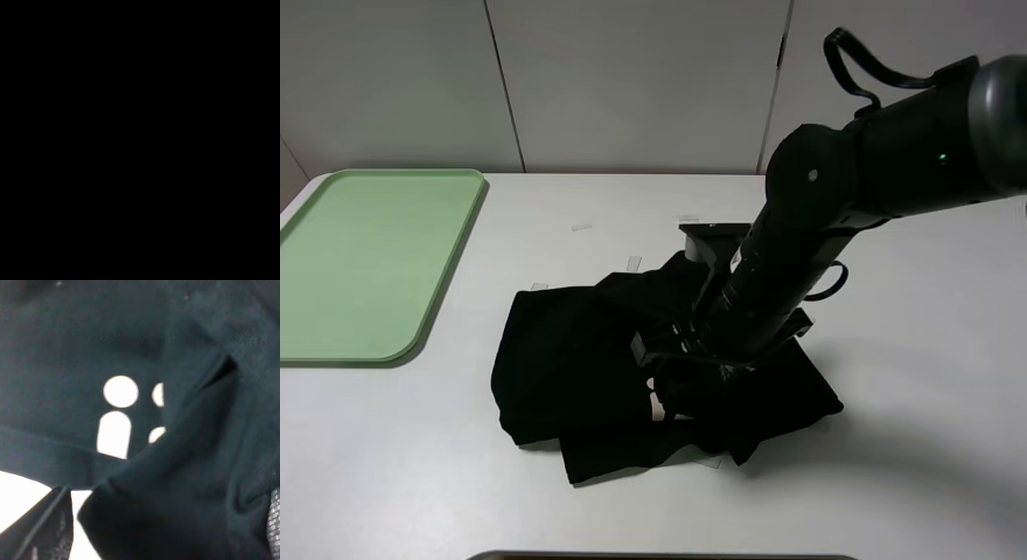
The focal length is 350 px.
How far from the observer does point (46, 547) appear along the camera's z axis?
10.1 cm

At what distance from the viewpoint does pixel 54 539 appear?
0.349 feet

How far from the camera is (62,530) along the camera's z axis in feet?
0.371

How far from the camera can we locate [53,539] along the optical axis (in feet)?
0.349
